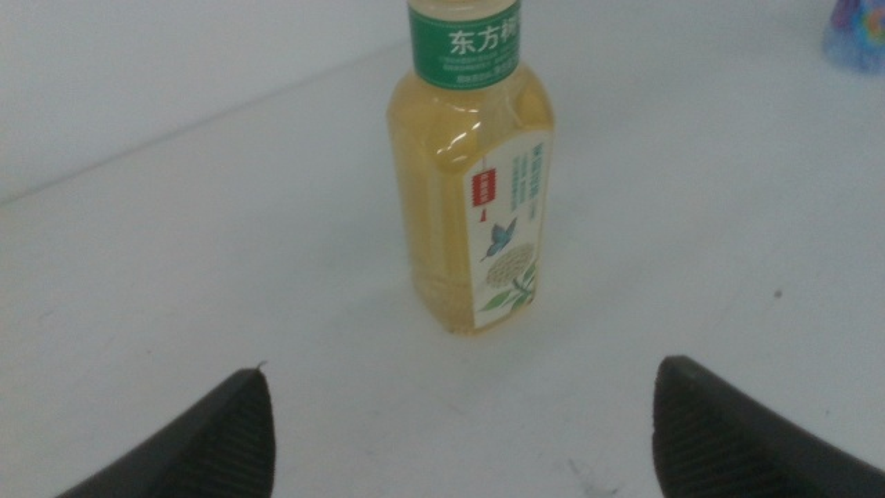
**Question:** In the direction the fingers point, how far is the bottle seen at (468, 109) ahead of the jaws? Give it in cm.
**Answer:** Approx. 13.8 centimeters.

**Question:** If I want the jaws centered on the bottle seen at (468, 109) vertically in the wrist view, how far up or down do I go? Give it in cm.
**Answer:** 3.3 centimeters up.

